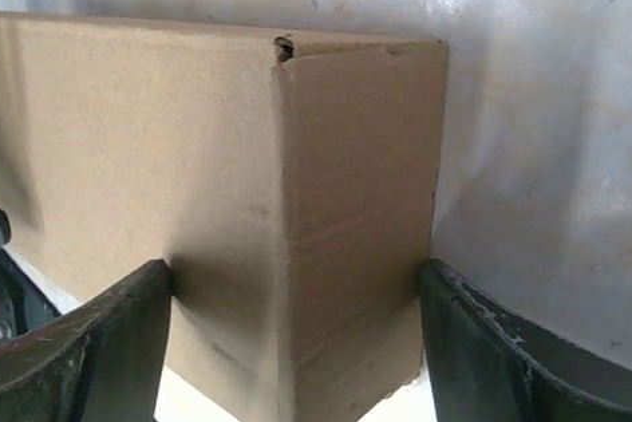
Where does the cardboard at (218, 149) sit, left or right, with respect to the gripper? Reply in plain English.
To grasp the cardboard at (218, 149), the jaws have to slide left.
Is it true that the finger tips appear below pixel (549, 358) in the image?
No.
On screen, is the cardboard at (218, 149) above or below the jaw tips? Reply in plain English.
In the picture, the cardboard at (218, 149) is above the jaw tips.
